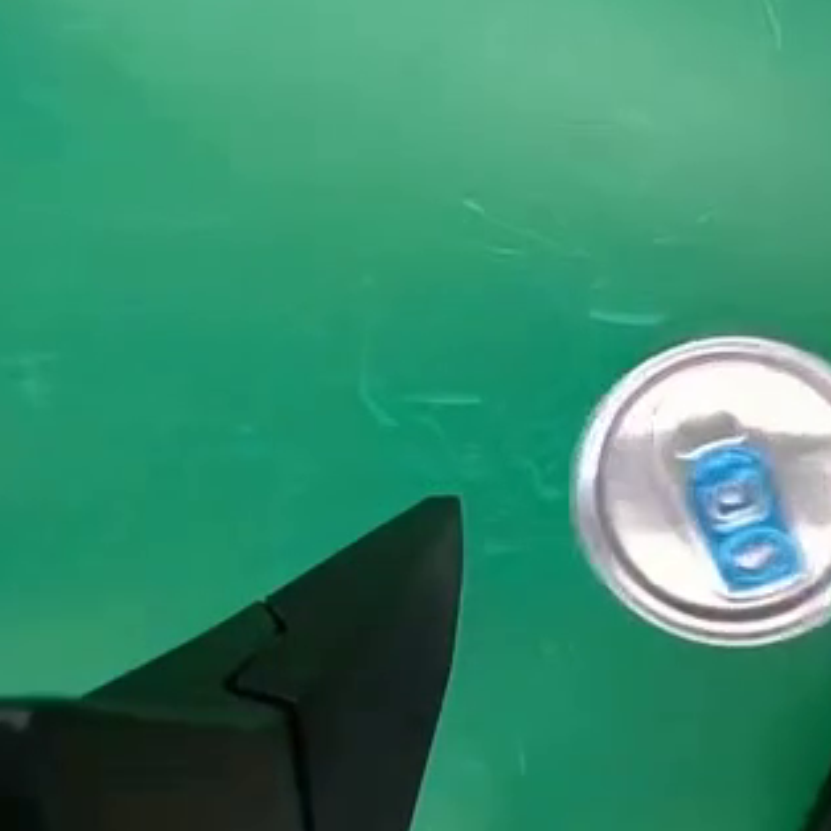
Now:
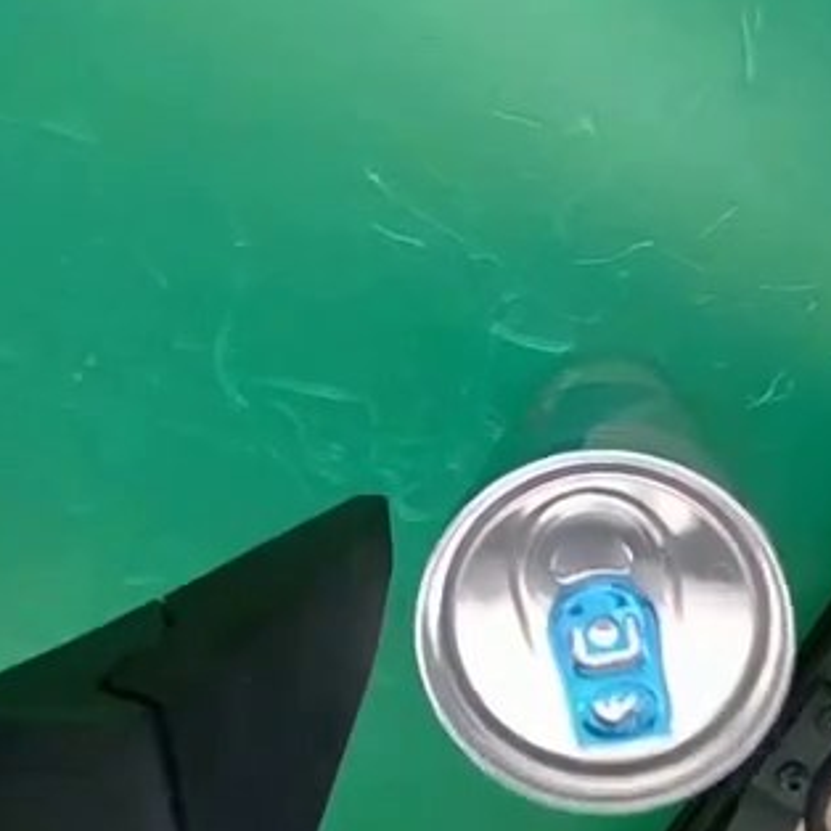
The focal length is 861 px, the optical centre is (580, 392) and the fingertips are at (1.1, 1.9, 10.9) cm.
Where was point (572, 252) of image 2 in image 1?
[650, 233]
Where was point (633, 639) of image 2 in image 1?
[757, 494]
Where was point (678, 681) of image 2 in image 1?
[802, 526]
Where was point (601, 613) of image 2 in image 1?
[726, 476]
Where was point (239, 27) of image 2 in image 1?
[332, 103]
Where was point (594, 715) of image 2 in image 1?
[736, 566]
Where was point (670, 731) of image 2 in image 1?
[803, 568]
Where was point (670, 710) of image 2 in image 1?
[800, 552]
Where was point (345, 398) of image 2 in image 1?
[476, 401]
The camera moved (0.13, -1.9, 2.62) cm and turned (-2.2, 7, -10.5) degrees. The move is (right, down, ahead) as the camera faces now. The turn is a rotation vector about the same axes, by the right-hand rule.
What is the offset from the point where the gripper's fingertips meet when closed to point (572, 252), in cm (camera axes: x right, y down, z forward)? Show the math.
Match in image 1: (650, 233)
Lens distortion: small
Without the rotation = (650, 233) rotated by (2.2, -7, 10.5) degrees = (576, 205)
Shift in y = 205 - 252 = -47 px
Pixels from centre = 205 - 392 = -187 px
Depth = (focal length * move down - pixels from centre * move ahead) / shift = (861 * (-1.9) - (-187) * 2.62) / (-47) = (-1635.9 - (-489.94)) / (-47) = -1145.96 / (-47) = 24.4 cm
Right of the camera = (x - centre x) * depth / focal length = (572 - 580) * 24.4 / 861 = -0.2 cm
Down from the camera = (y - centre y) * depth / focal length = (252 - 392) * 24.4 / 861 = -4.0 cm
From the fingertips = (right, down, depth) - fingertips = (-0.2, -4.0, 24.4) - (1.1, 1.9, 10.9) = (-1.3, -5.9, 13.5) cm
Would the fingertips close on that exact spot? no
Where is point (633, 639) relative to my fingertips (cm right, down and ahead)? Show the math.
Match in image 1: (757, 494)
Lens distortion: small
Without the rotation = (757, 494) rotated by (2.2, -7, 10.5) degrees = (632, 480)
Shift in y = 480 - 639 = -159 px
Pixels from centre = 480 - 392 = 88 px
Depth = (focal length * move down - pixels from centre * move ahead) / shift = (861 * (-1.9) - 88 * 2.62) / (-159) = (-1635.9 - 230.56) / (-159) = -1866.46 / (-159) = 11.7 cm
Right of the camera = (x - centre x) * depth / focal length = (633 - 580) * 11.7 / 861 = 0.7 cm
Down from the camera = (y - centre y) * depth / focal length = (639 - 392) * 11.7 / 861 = 3.4 cm
From the fingertips = (right, down, depth) - fingertips = (0.7, 3.4, 11.7) - (1.1, 1.9, 10.9) = (-0.4, 1.5, 0.8) cm
Would the fingertips close on that exact spot? maybe
